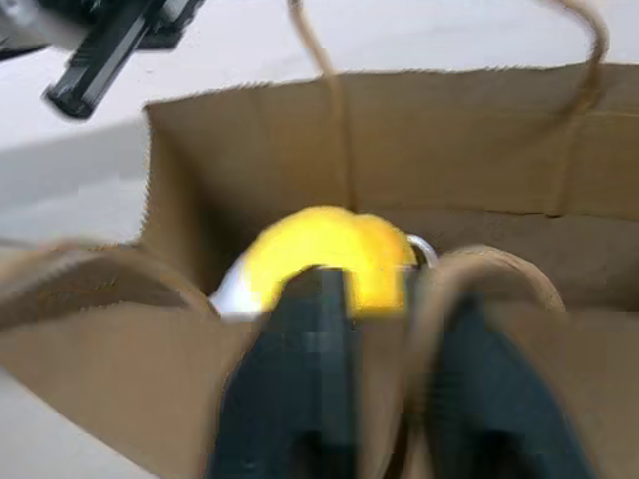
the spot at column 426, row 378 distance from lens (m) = 0.069
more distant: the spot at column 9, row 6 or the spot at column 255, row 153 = spot at column 255, row 153
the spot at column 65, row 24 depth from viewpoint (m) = 0.171
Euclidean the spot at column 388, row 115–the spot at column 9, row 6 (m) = 0.150
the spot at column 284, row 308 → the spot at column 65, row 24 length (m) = 0.153
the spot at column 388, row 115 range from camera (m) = 0.225
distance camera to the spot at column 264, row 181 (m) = 0.248
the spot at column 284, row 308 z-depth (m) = 0.074
